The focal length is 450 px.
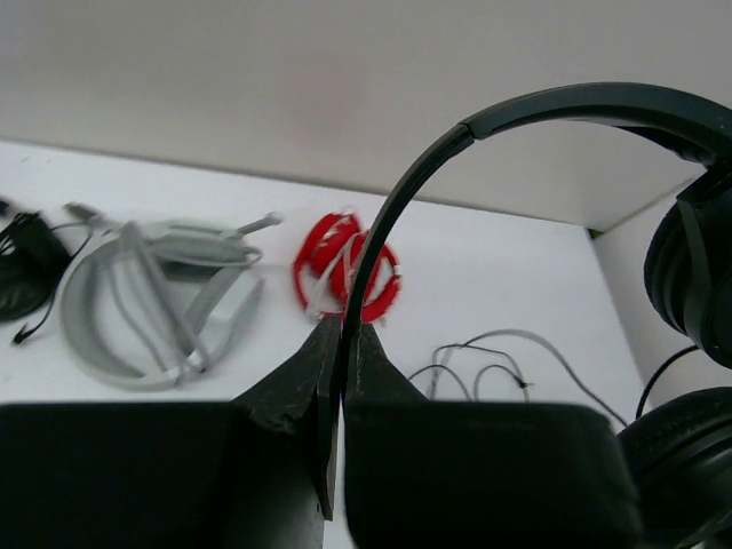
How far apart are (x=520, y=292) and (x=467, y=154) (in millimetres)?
263

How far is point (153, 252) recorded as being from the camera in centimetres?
46.5

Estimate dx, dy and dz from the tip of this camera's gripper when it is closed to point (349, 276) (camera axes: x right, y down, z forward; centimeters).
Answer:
(-1.5, -2.0, 41.2)

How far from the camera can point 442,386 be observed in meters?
0.635

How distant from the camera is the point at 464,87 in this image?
1.776 feet

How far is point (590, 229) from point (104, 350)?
2.988 feet

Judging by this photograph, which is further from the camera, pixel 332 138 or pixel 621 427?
pixel 621 427

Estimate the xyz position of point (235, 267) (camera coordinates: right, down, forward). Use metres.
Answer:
(-0.140, -0.012, 0.480)

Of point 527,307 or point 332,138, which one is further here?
point 527,307

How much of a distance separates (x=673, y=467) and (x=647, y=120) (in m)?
0.107

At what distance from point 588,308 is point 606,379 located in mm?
133

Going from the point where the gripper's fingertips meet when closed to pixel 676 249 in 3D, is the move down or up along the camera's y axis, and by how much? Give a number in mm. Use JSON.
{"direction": "up", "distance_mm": 25}

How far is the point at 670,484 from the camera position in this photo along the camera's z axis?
5.50 inches

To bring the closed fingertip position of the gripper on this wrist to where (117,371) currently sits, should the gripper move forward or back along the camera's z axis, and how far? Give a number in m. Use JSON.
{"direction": "forward", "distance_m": 0.291}

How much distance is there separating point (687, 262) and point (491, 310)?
2.008 feet

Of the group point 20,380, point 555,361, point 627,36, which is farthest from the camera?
point 555,361

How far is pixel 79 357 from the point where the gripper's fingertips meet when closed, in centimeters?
39.4

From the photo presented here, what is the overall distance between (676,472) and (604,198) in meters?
0.801

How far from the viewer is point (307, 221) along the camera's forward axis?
25.84 inches

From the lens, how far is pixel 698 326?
13.3 centimetres

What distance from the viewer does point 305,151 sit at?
0.619 metres

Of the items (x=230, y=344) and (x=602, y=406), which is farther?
(x=602, y=406)

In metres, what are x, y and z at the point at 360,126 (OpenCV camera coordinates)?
(-0.007, -0.198, 0.585)

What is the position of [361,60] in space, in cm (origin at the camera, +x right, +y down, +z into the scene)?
(-0.4, -23.8, 48.7)

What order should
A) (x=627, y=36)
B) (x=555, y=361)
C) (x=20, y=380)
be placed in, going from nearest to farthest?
(x=20, y=380), (x=627, y=36), (x=555, y=361)

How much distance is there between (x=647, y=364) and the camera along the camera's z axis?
83.8 centimetres

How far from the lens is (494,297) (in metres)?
0.747
